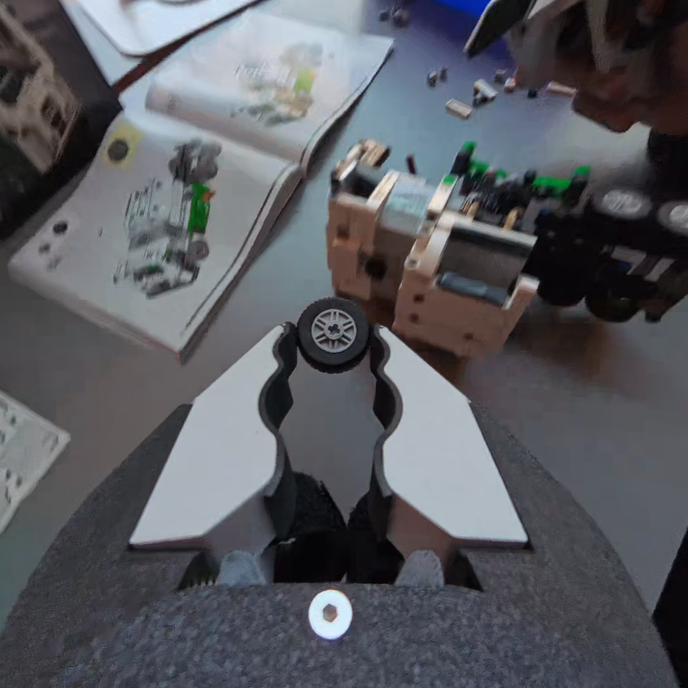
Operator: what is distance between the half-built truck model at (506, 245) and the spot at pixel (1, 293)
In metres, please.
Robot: 0.370 m.
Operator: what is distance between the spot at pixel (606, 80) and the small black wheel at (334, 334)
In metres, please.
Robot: 0.266 m.
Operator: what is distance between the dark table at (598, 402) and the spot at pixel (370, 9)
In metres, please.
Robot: 0.461 m.
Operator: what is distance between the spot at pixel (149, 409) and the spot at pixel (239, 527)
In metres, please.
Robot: 0.213 m.
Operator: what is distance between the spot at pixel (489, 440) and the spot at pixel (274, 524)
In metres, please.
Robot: 0.053 m.
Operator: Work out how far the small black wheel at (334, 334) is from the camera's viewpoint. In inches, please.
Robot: 5.5 in.
